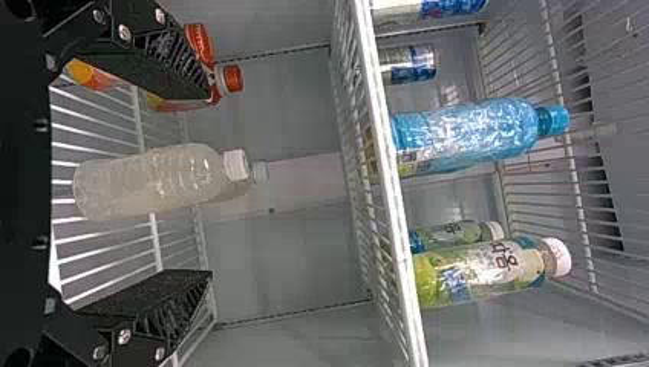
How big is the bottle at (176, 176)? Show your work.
Actual size: about 15.5 cm
Edge pixels: (74, 195), (247, 164)
Size in pixels = sqrt((247 - 74)^2 + (195 - 164)^2) = 176 px
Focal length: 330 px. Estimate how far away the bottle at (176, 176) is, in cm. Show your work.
Depth = focal length * actual size / size in pixels = 330 * 15.5 / 176 = 29.1 cm
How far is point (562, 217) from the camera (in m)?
0.468
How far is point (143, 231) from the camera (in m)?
0.421
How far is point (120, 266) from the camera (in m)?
0.362
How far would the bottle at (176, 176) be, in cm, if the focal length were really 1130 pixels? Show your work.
Depth = focal length * actual size / size in pixels = 1130 * 15.5 / 176 = 99.5 cm
